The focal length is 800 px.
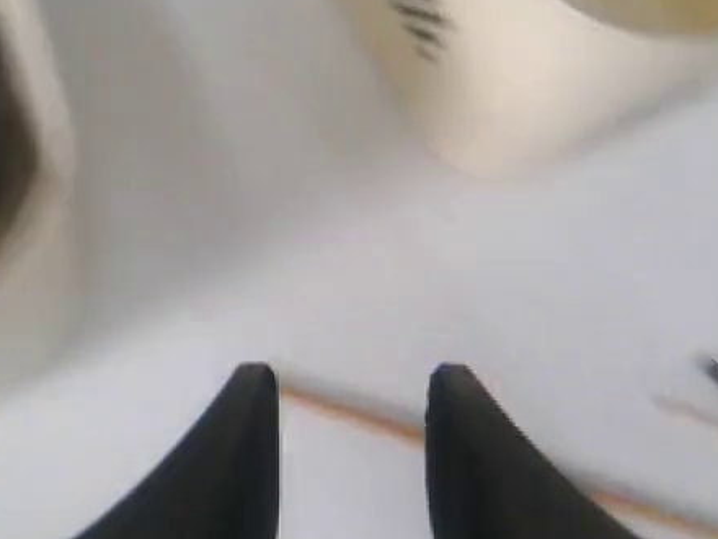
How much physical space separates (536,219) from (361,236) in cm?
8.3

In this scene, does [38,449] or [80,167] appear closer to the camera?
[38,449]

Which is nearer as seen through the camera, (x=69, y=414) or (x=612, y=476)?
(x=69, y=414)

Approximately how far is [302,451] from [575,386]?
0.396ft

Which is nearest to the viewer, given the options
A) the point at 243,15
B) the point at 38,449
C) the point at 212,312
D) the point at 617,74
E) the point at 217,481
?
the point at 217,481

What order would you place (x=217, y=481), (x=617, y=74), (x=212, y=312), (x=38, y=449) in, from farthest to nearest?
(x=212, y=312)
(x=38, y=449)
(x=617, y=74)
(x=217, y=481)

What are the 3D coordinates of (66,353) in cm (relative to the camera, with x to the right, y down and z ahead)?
(-11.6, 3.3, 32.1)

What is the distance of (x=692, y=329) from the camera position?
371 mm

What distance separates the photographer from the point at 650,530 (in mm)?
340

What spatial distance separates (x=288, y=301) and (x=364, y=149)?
0.082 meters

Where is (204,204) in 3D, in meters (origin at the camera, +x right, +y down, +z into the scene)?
(-0.068, -0.028, 0.350)

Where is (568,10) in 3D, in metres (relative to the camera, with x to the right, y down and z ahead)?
(0.062, -0.076, 0.233)

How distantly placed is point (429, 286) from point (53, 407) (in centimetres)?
16.1

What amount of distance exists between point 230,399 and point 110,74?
29.8cm

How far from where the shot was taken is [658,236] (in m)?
0.383

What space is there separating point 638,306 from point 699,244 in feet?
0.155

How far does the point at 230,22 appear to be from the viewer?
0.383 m

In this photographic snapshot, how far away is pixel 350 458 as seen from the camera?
0.328m

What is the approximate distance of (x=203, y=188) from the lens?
1.157 ft

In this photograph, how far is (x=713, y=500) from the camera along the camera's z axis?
348 millimetres

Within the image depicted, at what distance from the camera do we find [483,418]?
0.328 feet

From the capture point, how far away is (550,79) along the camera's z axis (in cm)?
26.3

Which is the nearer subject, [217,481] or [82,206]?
[217,481]
